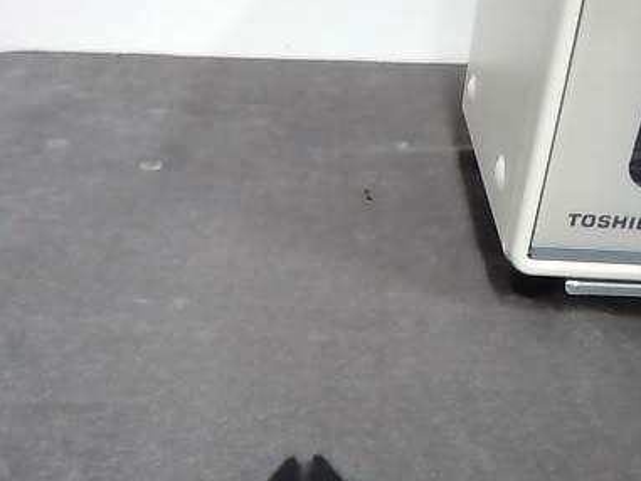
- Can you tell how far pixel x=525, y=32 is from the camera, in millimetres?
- Depth: 357 millimetres.
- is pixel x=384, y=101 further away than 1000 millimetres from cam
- No
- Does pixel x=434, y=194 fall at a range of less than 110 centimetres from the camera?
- Yes
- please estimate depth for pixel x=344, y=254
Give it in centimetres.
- Estimated at 42.0 centimetres.
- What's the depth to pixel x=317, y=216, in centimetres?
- The camera is 46.0 centimetres from pixel x=317, y=216.
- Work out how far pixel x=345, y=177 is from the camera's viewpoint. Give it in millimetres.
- Somewhere near 509 millimetres.
